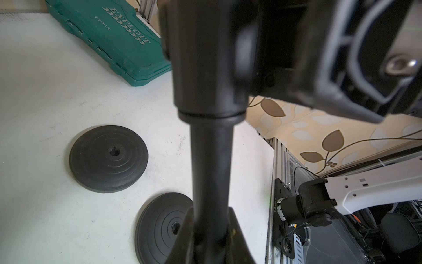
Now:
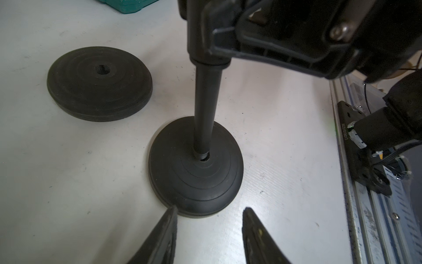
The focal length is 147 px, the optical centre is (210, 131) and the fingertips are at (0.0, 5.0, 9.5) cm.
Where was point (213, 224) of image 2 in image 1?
out of view
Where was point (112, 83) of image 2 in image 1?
[121, 165]
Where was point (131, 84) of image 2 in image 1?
[133, 164]
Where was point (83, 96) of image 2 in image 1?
[98, 175]
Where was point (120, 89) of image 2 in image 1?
[125, 169]
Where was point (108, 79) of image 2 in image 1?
[118, 161]
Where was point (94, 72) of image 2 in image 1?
[108, 153]
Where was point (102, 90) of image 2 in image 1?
[112, 170]
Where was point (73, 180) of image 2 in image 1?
[78, 246]
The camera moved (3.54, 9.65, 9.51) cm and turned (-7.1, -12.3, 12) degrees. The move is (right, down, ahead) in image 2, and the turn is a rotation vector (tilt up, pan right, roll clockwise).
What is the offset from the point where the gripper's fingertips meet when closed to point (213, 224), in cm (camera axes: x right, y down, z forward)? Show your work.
Match in image 1: out of view, so can't triangulate
Depth ≈ 15.7 cm
Right of the camera ≈ 0.3 cm
Down from the camera ≈ 9.2 cm
From the fingertips = (right, down, depth) − fingertips = (0.3, 9.2, 15.7) − (0.0, 5.0, 9.5) = (0.3, 4.2, 6.2) cm
Between the fingers? no
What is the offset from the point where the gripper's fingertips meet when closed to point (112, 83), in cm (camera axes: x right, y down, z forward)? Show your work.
Match in image 1: (121, 165)
Lens distortion: small, but non-square pixels can throw off triangulation
Depth ≈ 17.6 cm
Right of the camera ≈ -11.7 cm
Down from the camera ≈ -5.4 cm
From the fingertips = (right, down, depth) − fingertips = (-11.7, -5.4, 17.6) − (0.0, 5.0, 9.5) = (-11.7, -10.4, 8.1) cm
Between the fingers? no
